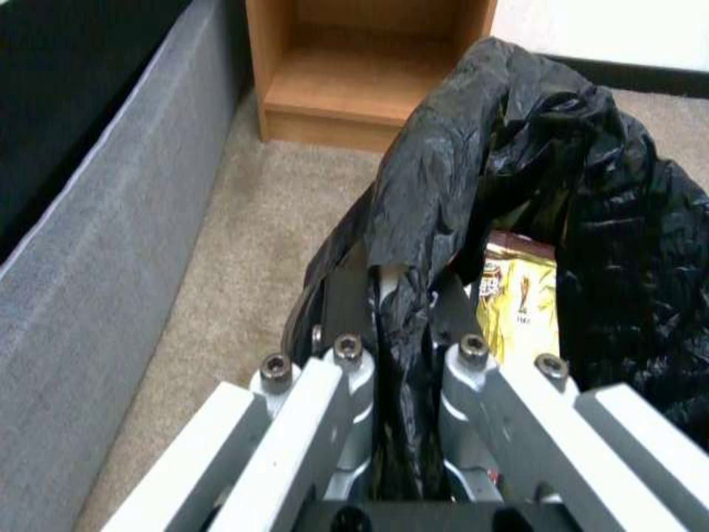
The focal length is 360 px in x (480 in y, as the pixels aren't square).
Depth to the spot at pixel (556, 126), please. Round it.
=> 16 centimeters
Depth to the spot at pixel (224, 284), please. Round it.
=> 53 centimeters
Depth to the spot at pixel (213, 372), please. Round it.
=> 46 centimeters
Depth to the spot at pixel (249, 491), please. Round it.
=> 6 centimeters
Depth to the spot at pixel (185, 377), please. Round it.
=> 45 centimeters
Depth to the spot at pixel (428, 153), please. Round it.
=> 12 centimeters
